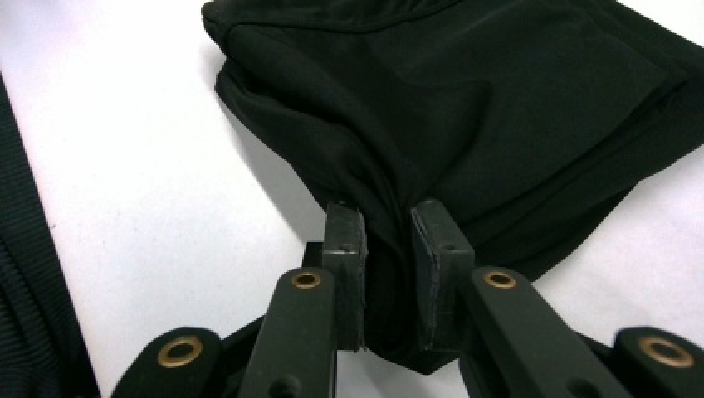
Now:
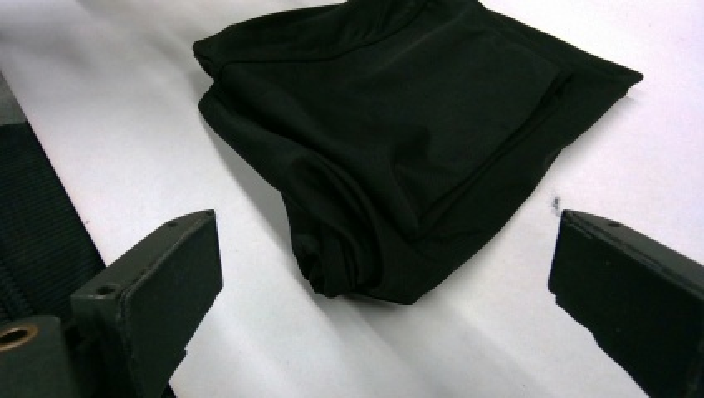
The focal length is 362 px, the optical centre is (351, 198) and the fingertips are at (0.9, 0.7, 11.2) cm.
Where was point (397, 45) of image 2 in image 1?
[452, 26]
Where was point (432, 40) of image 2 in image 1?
[499, 22]
